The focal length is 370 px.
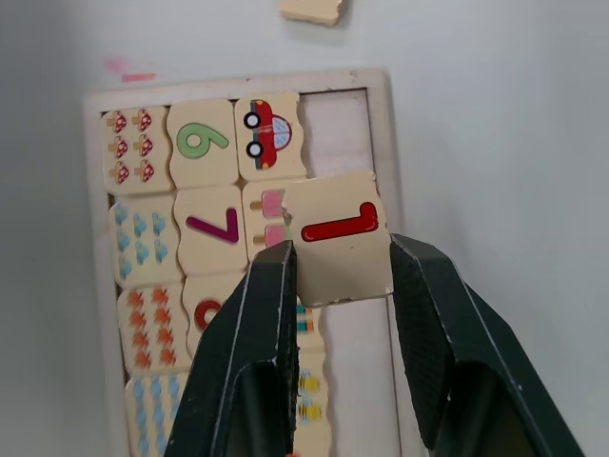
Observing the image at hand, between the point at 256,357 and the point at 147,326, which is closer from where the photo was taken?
the point at 256,357

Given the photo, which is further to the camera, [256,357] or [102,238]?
[102,238]

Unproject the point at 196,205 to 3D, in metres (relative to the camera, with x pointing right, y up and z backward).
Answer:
(-0.045, 0.009, -0.154)

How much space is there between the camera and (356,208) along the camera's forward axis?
0.099m

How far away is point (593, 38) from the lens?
0.517 ft

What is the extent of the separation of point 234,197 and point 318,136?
0.043 meters

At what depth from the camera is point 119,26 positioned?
0.156 meters

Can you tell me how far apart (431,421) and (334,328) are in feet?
0.285

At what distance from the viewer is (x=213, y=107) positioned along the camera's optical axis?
0.154m

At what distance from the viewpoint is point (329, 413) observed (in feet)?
0.509

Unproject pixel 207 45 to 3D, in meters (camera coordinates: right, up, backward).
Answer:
(-0.041, 0.077, -0.156)

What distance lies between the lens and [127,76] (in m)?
0.156

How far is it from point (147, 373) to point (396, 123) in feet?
0.485

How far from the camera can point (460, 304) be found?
0.068 m

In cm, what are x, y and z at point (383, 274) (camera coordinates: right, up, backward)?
(2.0, -1.2, -9.7)

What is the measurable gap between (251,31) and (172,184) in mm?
72

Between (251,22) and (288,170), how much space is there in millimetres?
66

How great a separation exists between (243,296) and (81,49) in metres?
0.148

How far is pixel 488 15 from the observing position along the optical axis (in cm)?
15.7

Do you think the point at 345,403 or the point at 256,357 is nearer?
the point at 256,357

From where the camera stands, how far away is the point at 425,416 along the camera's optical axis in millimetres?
72
